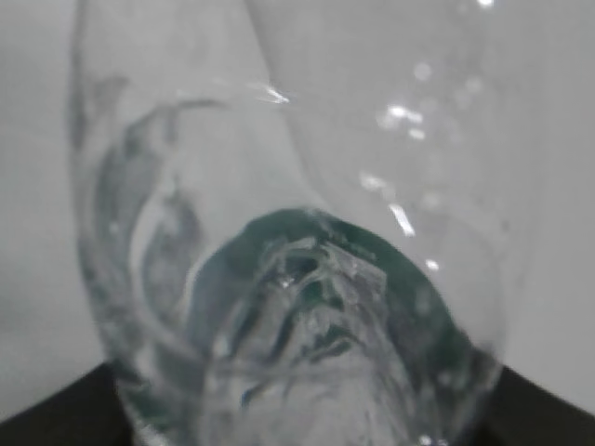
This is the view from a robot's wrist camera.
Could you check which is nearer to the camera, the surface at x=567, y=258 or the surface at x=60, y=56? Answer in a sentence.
It looks like the surface at x=60, y=56 is nearer.
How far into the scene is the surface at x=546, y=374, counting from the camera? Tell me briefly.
About 35.8 centimeters.
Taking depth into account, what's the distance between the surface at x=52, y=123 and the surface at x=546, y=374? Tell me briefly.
Just about 38.2 centimeters.
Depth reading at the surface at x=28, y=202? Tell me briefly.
Roughly 19.7 centimeters.
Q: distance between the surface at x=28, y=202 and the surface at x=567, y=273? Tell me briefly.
Estimated: 35.9 centimeters.
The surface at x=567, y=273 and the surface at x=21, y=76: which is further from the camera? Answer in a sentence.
The surface at x=567, y=273 is farther.
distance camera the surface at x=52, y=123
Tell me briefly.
Close to 22.7 centimeters.
